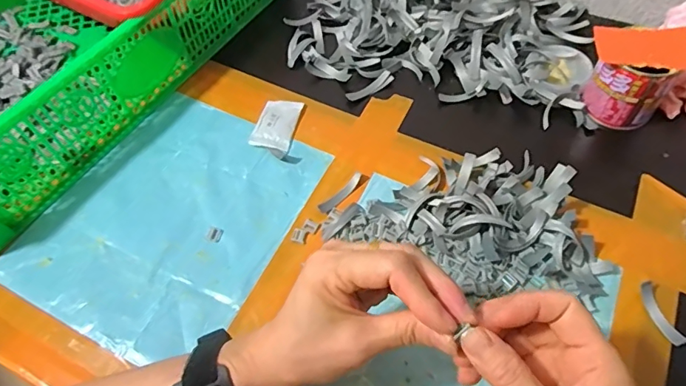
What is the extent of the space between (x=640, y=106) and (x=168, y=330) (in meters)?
0.453

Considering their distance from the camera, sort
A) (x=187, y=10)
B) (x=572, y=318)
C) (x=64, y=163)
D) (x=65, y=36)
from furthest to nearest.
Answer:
(x=65, y=36)
(x=187, y=10)
(x=64, y=163)
(x=572, y=318)

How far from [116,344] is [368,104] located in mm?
322

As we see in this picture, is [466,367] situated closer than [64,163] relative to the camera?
Yes

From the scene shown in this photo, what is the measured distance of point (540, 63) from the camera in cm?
49.9

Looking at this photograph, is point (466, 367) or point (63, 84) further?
point (63, 84)

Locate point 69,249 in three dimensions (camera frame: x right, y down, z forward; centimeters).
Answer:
(-24.2, 5.0, 42.4)

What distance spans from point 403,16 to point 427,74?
8.5 cm

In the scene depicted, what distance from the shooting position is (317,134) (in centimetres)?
48.5

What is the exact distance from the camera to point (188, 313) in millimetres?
387

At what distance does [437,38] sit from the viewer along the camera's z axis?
524mm

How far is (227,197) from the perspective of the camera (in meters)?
0.446

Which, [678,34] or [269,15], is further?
[269,15]

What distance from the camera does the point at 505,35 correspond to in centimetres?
51.2

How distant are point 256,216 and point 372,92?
0.187 meters

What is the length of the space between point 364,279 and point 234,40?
1.376ft

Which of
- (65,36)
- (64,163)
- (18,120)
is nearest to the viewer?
(18,120)

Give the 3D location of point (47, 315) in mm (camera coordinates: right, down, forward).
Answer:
(-240, 99, 390)

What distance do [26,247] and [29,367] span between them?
112 millimetres

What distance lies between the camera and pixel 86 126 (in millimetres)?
467

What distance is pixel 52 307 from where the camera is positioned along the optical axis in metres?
0.395

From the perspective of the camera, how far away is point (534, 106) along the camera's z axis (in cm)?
48.6

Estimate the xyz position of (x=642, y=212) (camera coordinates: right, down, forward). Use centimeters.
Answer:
(25.8, 1.7, 41.3)
